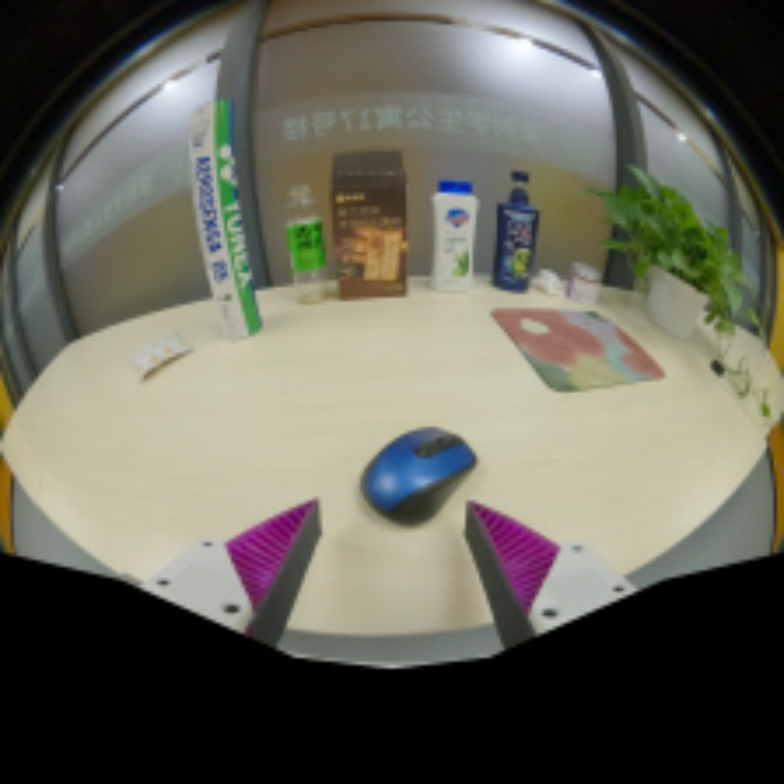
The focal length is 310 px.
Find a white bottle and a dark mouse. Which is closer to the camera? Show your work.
White bottle: pixel (456, 208), depth ≈ 42.6 cm
Dark mouse: pixel (414, 474), depth ≈ 19.8 cm
Comparison: 19.8 < 42.6
Closer to the camera: dark mouse
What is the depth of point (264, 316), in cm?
48.1
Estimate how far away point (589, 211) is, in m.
0.570
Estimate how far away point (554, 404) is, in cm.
29.5
